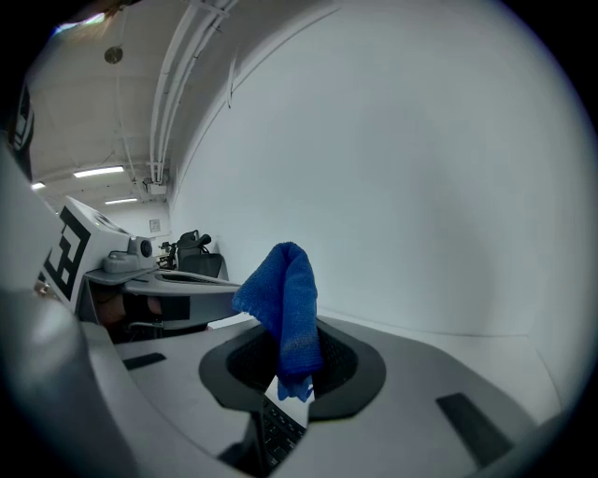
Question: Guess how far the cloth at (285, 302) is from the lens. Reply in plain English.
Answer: The cloth at (285, 302) has a depth from the camera of 9.4 cm.

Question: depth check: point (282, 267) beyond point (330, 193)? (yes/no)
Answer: no

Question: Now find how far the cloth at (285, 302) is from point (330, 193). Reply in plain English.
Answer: Measured point to point, point (330, 193) and the cloth at (285, 302) are 39.7 cm apart.

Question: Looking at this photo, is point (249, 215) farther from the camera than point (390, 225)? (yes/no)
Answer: yes

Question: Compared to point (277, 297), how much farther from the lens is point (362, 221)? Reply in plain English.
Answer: The distance from the camera to point (362, 221) exceeds that to point (277, 297) by 27.6 cm.

